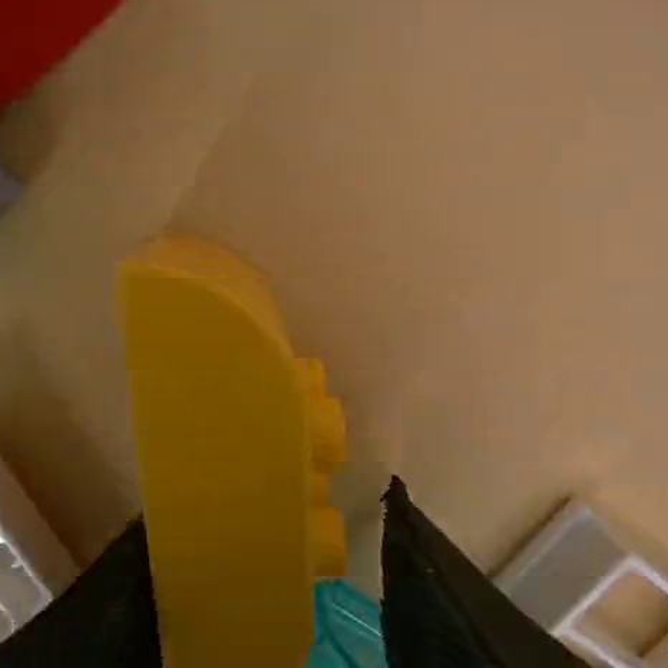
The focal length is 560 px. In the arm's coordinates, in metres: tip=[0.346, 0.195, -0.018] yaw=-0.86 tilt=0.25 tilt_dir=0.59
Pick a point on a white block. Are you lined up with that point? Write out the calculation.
White block: at (15, 498)
Spot straight below the gripper: (278, 532)
Gap right in the image ≈ -0.044 m
Gap up in the image ≈ 0.007 m
Image right, in the arm's axes = (cos(yaw), sin(yaw)) = (cos(-0.86), sin(-0.86)) = (0.652, -0.758)
Image up, in the arm's axes = (-sin(yaw), cos(yaw)) = (0.758, 0.652)
Move = gap right * image right + gap up * image up = -0.044 * (0.652, -0.758) + 0.007 * (0.758, 0.652) = (-0.023, 0.038) m
New position = tip + move = (0.346, 0.195) + (-0.023, 0.038) = (0.323, 0.233) m
Distance to move = sqrt((-0.023)^2 + 0.038^2) = 0.044 m
Lined up (within 0.02 m)? 0.044 >= 0.02, so no
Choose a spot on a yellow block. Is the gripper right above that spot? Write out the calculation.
Yellow block: at (212, 452)
Spot straight below the gripper: (278, 532)
Gap right in the image ≈ -0.009 m
Gap up in the image ≈ 0.025 m
Image right, in the arm's axes = (cos(yaw), sin(yaw)) = (cos(-0.86), sin(-0.86)) = (0.652, -0.758)
Image up, in the arm's axes = (-sin(yaw), cos(yaw)) = (0.758, 0.652)
Move = gap right * image right + gap up * image up = -0.009 * (0.652, -0.758) + 0.025 * (0.758, 0.652) = (0.013, 0.023) m
New position = tip + move = (0.346, 0.195) + (0.013, 0.023) = (0.359, 0.218) m
Distance to move = sqrt(0.013^2 + 0.023^2) = 0.026 m
Lined up (within 0.02 m)? 0.026 >= 0.02, so no
